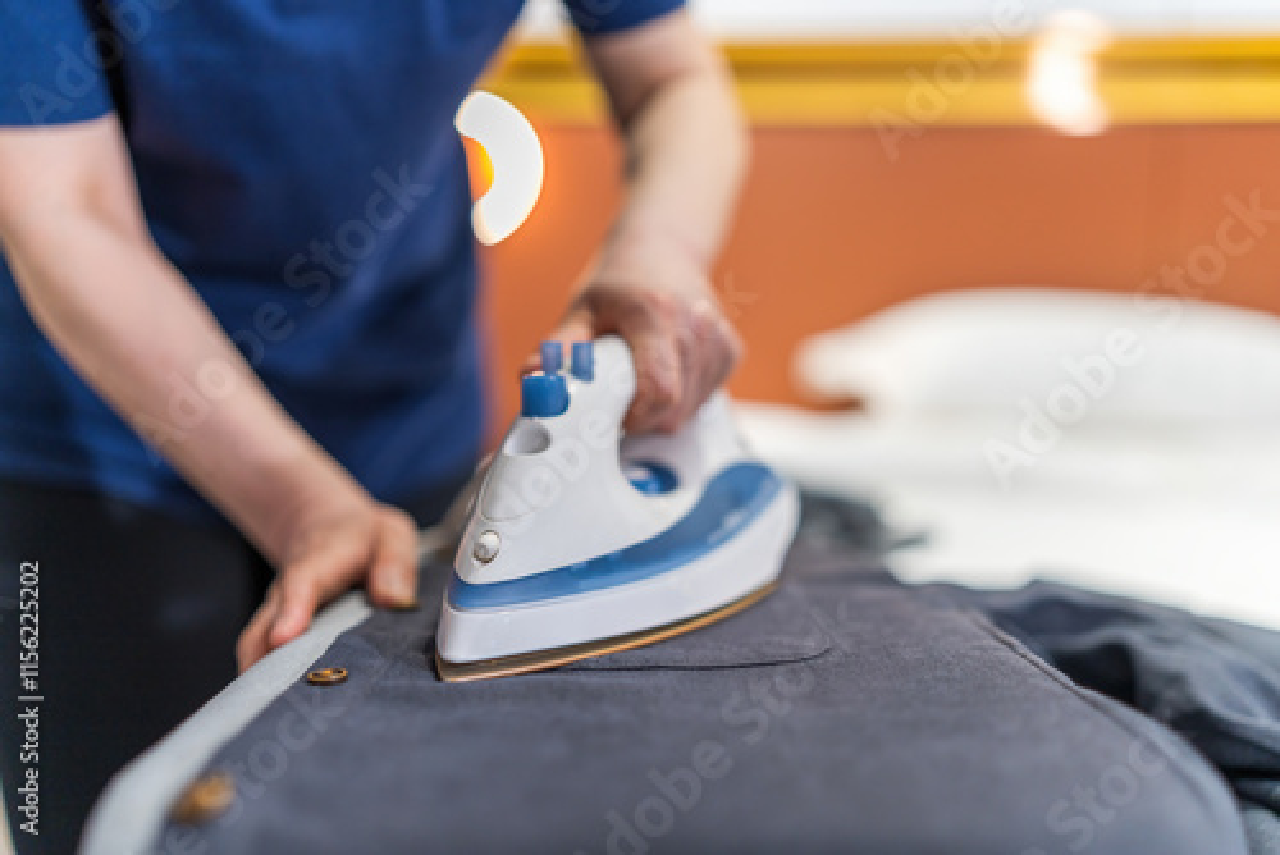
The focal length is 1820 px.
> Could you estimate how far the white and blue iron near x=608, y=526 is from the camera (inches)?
44.8 inches
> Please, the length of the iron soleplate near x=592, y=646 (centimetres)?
20.1 centimetres
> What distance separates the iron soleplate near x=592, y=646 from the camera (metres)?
1.096 metres
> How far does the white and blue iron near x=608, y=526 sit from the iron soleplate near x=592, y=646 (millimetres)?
82 millimetres
